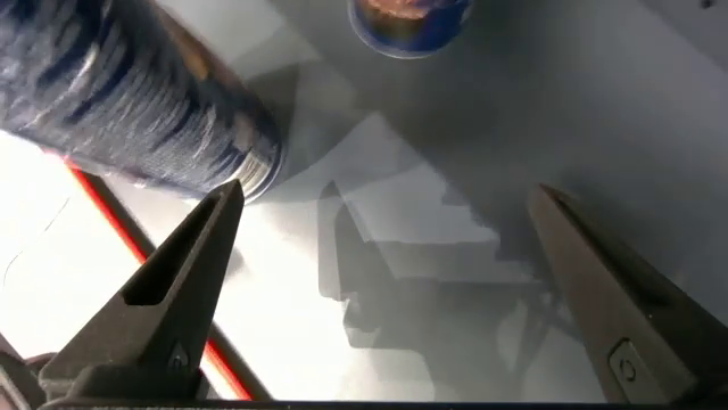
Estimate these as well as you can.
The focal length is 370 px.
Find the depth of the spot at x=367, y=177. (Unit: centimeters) 20.4 centimeters
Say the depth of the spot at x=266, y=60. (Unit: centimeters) 22.5 centimeters
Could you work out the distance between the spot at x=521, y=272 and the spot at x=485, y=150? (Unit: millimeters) 68 millimeters
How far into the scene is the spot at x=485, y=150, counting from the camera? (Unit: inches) 8.1 inches
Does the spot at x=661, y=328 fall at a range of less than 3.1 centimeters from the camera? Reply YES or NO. NO
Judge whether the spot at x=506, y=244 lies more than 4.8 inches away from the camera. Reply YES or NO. YES
